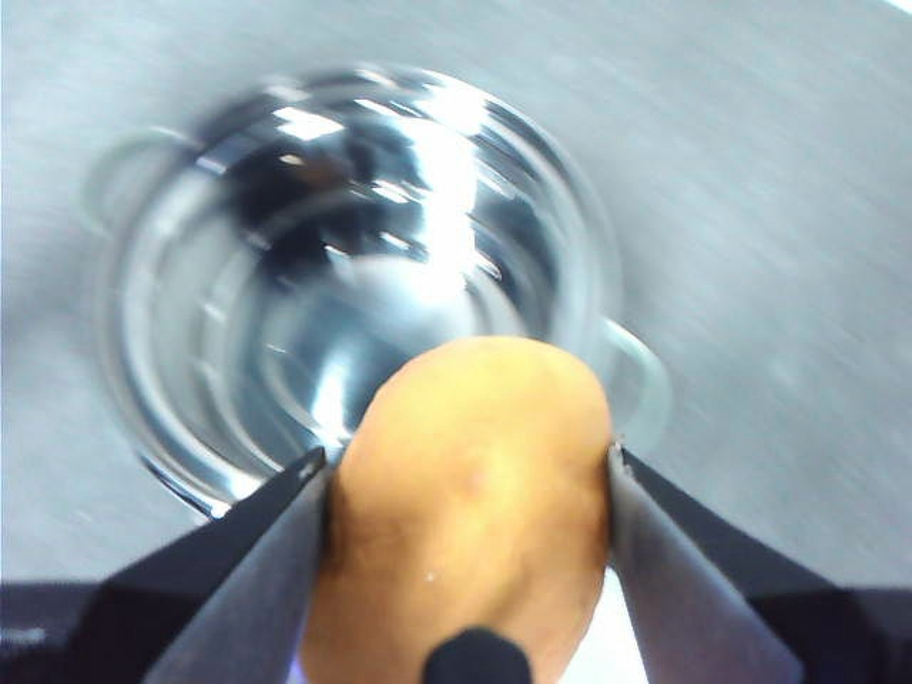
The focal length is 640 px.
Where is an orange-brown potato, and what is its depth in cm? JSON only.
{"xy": [470, 490], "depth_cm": 12.1}
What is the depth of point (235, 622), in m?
0.101
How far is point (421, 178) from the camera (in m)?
0.373
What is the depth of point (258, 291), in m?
0.391
